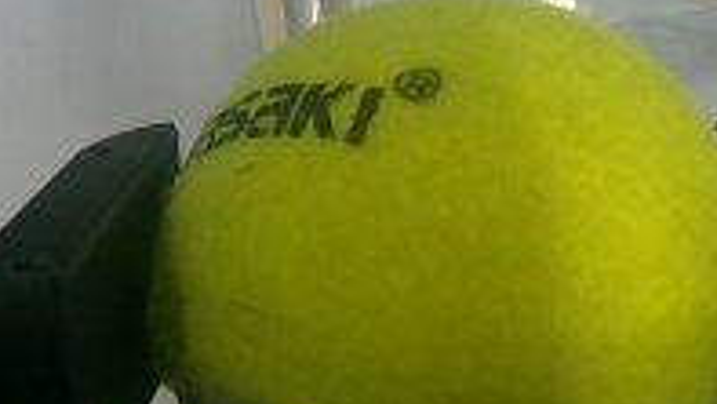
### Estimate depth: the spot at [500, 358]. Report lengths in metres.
0.066

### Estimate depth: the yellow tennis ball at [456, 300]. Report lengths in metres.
0.067

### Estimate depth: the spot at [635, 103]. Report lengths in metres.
0.077

